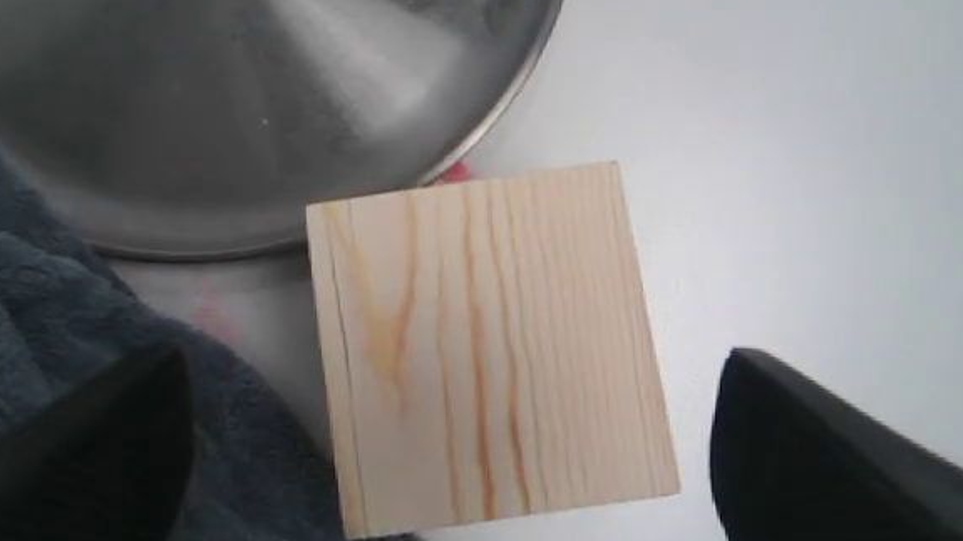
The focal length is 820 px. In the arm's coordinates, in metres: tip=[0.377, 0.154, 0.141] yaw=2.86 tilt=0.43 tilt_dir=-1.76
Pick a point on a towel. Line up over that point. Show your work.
Towel: at (248, 528)
Where the gripper would land: (454, 382)
Gap right in the image ≈ -0.060 m
Gap up in the image ≈ -0.050 m
Image right, in the arm's axes = (cos(yaw), sin(yaw)) = (cos(2.86), sin(2.86)) = (-0.961, 0.278)
Image up, in the arm's axes = (-sin(yaw), cos(yaw)) = (-0.278, -0.961)
Move = gap right × image right + gap up × image up = -0.060 × (-0.961, 0.278) + (-0.050) × (-0.278, -0.961) = (0.072, 0.031) m
Goal = tip + move = (0.377, 0.154) + (0.072, 0.031) = (0.449, 0.185) m
Length of the move = √(0.072² + 0.031²) = 0.078 m
Lined up already (within 0.02 m)? 0.078 ≥ 0.02, so no
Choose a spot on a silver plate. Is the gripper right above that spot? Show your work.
Silver plate: at (206, 42)
Where the gripper would land: (454, 382)
Gap right in the image ≈ -0.089 m
Gap up in the image ≈ 0.103 m
Image right, in the arm's axes = (cos(yaw), sin(yaw)) = (cos(2.86), sin(2.86)) = (-0.961, 0.278)
Image up, in the arm's axes = (-sin(yaw), cos(yaw)) = (-0.278, -0.961)
Move = gap right × image right + gap up × image up = -0.089 × (-0.961, 0.278) + 0.103 × (-0.278, -0.961) = (0.057, -0.124) m
Goal = tip + move = (0.377, 0.154) + (0.057, -0.124) = (0.434, 0.030) m
Length of the move = √(0.057² + (-0.124)²) = 0.136 m
Lined up (within 0.02 m)? 0.136 ≥ 0.02, so no
